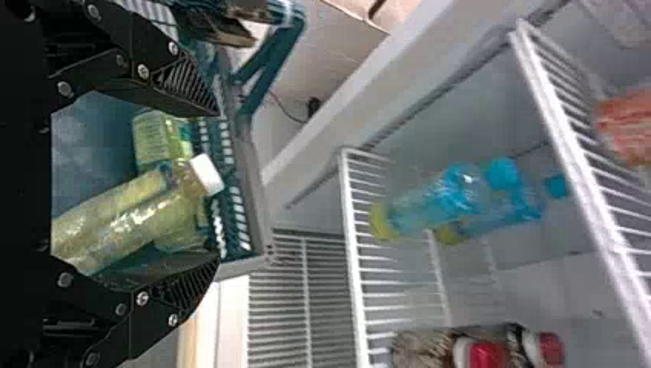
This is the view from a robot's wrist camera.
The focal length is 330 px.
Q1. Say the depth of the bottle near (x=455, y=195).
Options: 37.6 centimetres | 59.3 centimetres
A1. 37.6 centimetres

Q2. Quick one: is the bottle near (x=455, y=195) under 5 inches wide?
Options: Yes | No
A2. Yes

